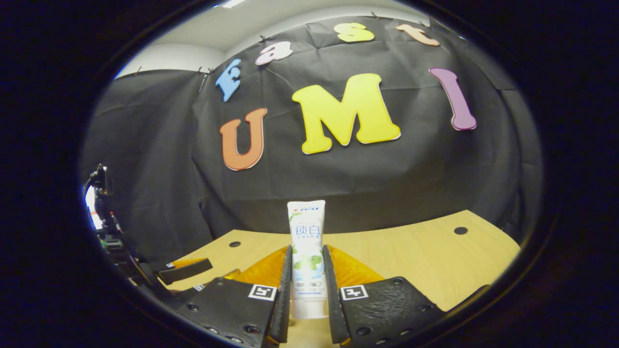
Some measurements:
distance camera to the surface at (241, 94) ... 65.1 centimeters
range to the surface at (228, 103) ... 68.5 centimeters
range to the surface at (211, 216) ... 75.4 centimeters
farther target (the surface at (285, 141), the surface at (191, 198)) ... The surface at (191, 198)
depth at the surface at (295, 179) ... 53.7 centimeters
